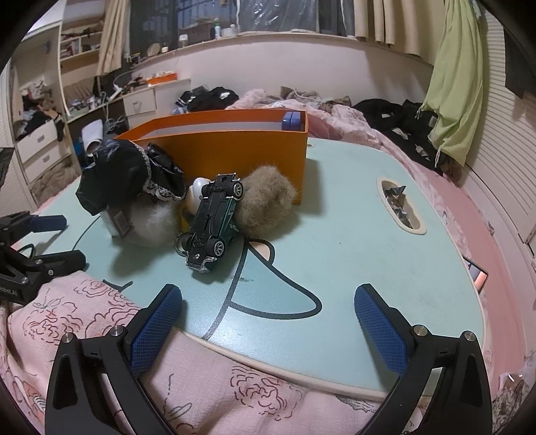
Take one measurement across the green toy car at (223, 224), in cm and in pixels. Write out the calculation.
Physical size ≈ 3.2 cm
Edges: (196, 214), (238, 230)
Size in pixels = √((238 − 196)² + (230 − 214)²) = 45 px
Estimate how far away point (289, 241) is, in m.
0.153
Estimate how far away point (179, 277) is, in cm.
12.7
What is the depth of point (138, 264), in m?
0.133
